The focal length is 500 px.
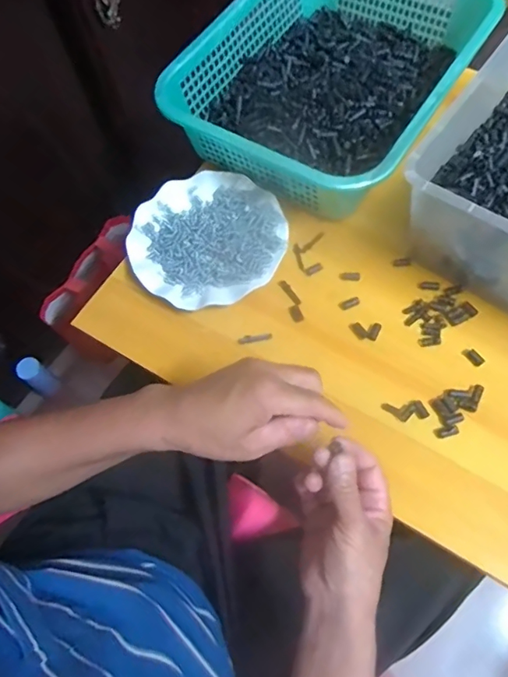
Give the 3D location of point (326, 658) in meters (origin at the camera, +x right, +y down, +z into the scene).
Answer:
(0.054, 0.239, 0.372)

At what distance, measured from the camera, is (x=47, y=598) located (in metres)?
0.391

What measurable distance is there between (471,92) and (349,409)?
0.333 meters

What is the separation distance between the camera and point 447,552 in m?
0.469

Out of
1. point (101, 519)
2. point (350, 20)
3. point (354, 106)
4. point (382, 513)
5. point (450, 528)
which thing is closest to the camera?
point (382, 513)

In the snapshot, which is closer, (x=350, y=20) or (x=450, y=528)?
(x=450, y=528)

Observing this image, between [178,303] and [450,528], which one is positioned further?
[178,303]

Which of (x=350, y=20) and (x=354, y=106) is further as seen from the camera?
(x=350, y=20)

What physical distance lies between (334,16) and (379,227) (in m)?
0.363

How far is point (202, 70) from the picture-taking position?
0.624 meters

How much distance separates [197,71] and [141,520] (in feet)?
1.770

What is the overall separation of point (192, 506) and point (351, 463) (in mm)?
223

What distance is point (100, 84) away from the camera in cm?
79.1

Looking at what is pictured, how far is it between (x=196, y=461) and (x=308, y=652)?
22.9 cm

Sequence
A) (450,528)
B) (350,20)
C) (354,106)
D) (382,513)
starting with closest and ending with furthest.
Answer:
1. (382,513)
2. (450,528)
3. (354,106)
4. (350,20)

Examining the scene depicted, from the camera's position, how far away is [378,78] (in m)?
0.626

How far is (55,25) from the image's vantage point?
2.184 feet

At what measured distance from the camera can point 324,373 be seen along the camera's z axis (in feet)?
1.730

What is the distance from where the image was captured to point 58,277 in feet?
3.233

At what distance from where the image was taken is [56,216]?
904 mm

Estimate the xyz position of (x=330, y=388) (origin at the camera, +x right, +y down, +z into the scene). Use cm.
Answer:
(8.0, 5.3, 52.2)

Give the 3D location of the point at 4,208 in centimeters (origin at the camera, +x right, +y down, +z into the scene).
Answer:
(-40.7, -21.3, 81.3)

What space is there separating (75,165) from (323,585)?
0.771m
